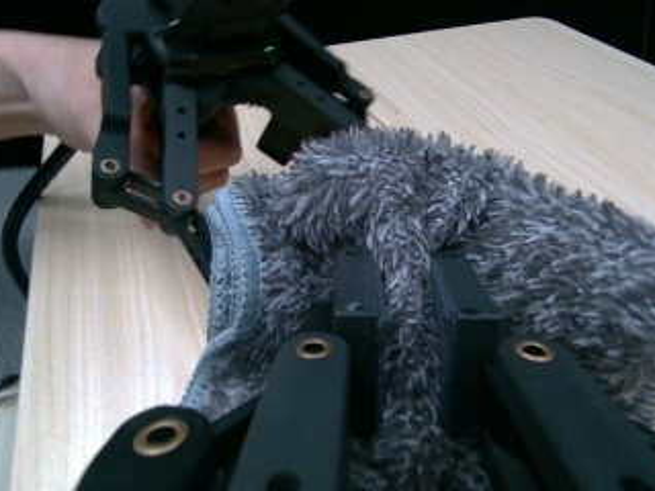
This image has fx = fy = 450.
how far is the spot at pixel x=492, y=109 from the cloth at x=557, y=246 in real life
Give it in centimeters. around 34.4 centimeters
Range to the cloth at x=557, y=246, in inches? around 3.6 inches
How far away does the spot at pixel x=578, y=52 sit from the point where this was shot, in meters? around 0.489 meters
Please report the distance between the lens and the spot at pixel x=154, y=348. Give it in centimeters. around 22.7 centimeters
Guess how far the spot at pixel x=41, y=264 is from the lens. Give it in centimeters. around 27.1 centimeters
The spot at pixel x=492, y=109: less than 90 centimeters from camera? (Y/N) Y
